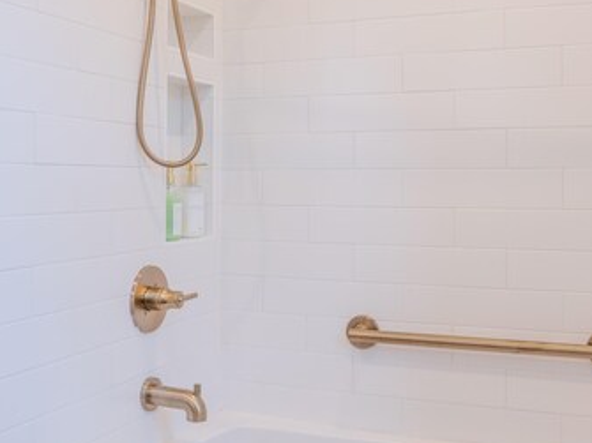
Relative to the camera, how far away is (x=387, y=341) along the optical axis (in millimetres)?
1874

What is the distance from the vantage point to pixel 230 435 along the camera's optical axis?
1.94m

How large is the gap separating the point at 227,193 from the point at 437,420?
0.82 metres

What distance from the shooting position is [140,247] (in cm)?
169

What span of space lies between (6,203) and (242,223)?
84cm

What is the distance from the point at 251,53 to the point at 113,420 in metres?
1.03

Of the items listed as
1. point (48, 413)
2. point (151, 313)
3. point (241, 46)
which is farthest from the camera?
point (241, 46)

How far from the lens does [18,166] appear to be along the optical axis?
1324 millimetres

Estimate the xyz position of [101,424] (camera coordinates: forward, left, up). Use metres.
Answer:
(1.58, 0.42, -0.43)

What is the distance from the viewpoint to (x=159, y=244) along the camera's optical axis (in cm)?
177

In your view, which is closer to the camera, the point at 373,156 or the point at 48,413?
the point at 48,413

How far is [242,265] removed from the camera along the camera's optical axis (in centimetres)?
205

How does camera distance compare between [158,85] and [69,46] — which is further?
[158,85]

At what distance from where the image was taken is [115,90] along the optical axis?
5.17 feet

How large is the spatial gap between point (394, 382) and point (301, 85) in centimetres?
83

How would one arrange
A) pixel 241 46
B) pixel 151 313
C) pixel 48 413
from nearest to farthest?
pixel 48 413 < pixel 151 313 < pixel 241 46

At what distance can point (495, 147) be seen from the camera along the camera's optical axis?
1.80 m

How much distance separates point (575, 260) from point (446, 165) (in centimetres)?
38

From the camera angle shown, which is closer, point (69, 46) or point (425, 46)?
point (69, 46)

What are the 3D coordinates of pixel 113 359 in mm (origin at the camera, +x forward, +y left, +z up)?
(1614, 402, -302)

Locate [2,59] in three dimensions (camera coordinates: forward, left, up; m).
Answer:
(1.27, 0.53, 0.29)

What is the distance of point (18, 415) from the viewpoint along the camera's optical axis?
1.35m

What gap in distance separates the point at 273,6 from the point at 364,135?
1.48ft
